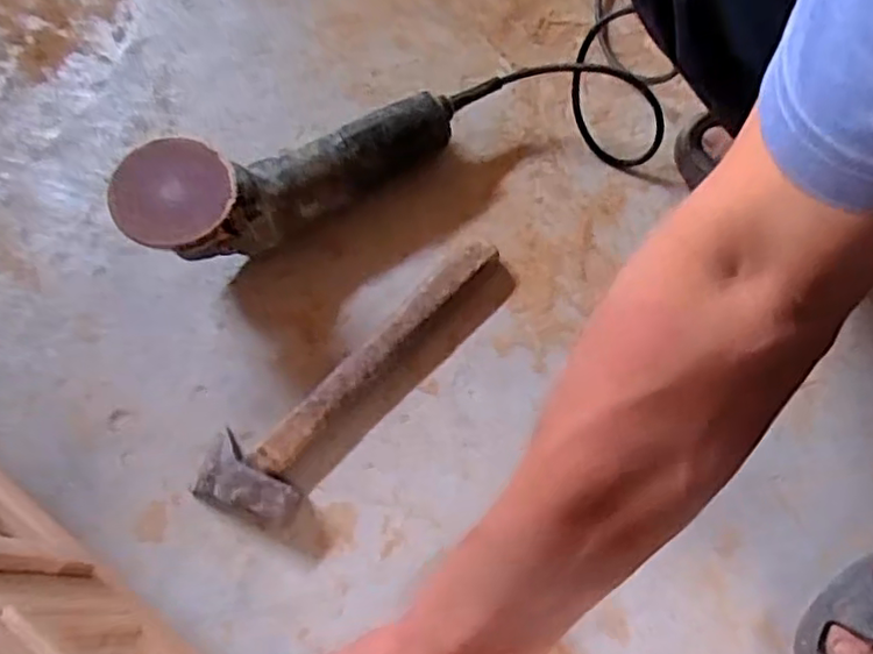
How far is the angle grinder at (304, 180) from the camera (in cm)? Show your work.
Edges: (108, 206), (447, 144)
Physical size ≈ 29.9 cm
Size in the image = √((447 − 108)² + (206 − 144)²) = 345 px
Focal length ≈ 700 px
Depth = focal length × physical size ÷ size in the image = 700 × 29.9 ÷ 345 = 60.7 cm
